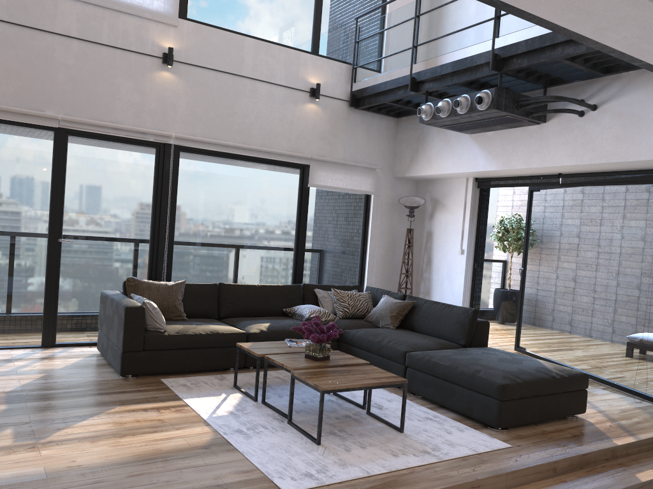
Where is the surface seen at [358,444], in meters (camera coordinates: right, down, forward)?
(0.19, 1.16, 3.43)

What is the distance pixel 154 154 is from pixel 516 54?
353 cm

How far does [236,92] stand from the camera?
6.04 m

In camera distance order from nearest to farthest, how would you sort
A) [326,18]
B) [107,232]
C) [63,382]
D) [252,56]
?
[63,382]
[107,232]
[252,56]
[326,18]

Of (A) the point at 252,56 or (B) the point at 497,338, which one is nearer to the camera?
(A) the point at 252,56

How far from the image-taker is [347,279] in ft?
23.3

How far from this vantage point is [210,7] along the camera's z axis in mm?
5888

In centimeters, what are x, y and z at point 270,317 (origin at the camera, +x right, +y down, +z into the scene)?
(-57, 65, 575)

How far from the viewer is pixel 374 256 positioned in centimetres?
718

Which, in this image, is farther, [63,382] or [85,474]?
[63,382]

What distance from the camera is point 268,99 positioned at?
6.24 metres

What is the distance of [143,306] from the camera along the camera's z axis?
4475 millimetres

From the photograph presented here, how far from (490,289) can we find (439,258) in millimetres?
3372

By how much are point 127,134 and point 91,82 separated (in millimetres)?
552

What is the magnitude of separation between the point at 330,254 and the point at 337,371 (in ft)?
10.7

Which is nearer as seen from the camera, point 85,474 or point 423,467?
point 85,474

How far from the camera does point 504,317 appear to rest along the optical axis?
9426mm

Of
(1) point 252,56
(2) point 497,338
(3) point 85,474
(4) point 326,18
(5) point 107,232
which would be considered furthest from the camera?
(2) point 497,338

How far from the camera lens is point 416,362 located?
4531mm

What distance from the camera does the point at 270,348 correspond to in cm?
431

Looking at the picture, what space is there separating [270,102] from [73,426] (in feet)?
13.3

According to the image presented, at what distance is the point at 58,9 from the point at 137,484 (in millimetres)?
4338

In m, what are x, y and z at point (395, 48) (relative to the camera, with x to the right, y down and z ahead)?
(0.74, -2.23, 6.14)
